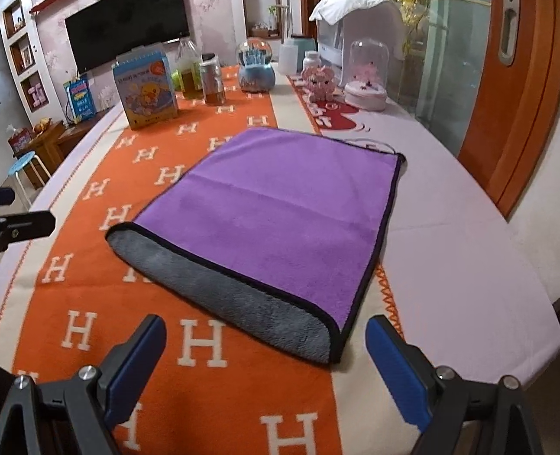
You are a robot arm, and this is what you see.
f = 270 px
Which of these two is further from the camera: point x=261, y=53, point x=104, y=310?

Point x=261, y=53

How much more remote from the camera is point x=328, y=173 than point x=352, y=340? Spell it out.

Sixteen centimetres

Measure point x=104, y=310 to point x=390, y=222, straight line. Spell it out.

Thirty-five centimetres

